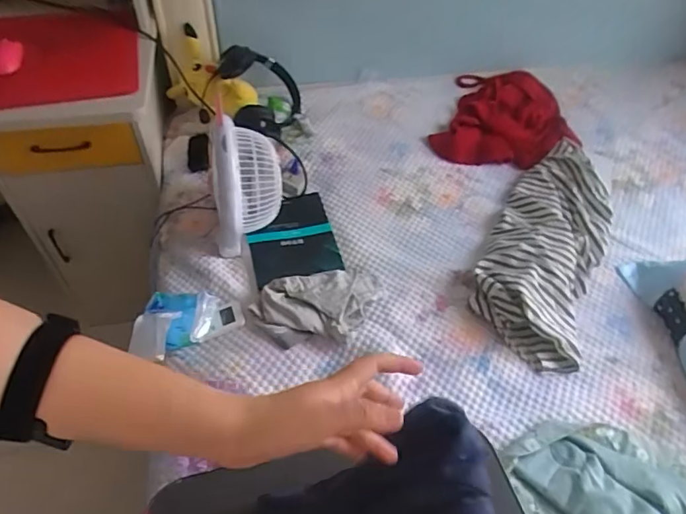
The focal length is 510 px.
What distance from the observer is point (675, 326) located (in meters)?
1.01

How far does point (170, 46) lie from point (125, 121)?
63.3cm

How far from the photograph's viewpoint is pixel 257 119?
4.262ft

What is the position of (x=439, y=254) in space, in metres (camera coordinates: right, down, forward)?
(0.217, -0.005, 1.144)

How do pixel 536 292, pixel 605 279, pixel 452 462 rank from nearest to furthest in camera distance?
pixel 452 462 → pixel 536 292 → pixel 605 279

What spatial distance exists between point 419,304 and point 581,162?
0.60 m

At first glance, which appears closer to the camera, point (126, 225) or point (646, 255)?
point (646, 255)

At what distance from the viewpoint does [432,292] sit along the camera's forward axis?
107.6 cm

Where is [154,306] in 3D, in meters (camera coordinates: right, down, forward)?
(-0.375, 0.099, 1.008)

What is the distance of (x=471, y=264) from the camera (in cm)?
110.0

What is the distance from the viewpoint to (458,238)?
117.7 cm

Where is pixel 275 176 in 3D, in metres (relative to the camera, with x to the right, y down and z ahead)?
(-0.141, -0.167, 1.057)

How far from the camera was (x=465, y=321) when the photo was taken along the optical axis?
1026 millimetres

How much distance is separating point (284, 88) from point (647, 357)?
111.3 cm

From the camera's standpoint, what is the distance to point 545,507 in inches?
31.52

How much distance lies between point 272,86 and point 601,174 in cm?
92.2

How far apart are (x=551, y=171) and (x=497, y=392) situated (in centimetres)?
62.3

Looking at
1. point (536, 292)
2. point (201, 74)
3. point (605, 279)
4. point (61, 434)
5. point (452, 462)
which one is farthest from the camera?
point (201, 74)

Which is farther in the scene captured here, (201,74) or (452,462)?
(201,74)

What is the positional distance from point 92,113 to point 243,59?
0.42m

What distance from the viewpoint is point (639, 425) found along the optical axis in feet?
2.97

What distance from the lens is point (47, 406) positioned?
0.33 metres
